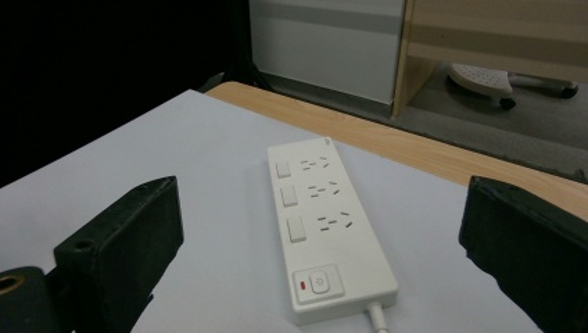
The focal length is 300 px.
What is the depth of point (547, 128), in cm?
138.0
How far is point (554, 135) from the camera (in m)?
1.338
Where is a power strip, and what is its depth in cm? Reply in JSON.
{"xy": [341, 280], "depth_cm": 24.2}
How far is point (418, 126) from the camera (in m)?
1.479
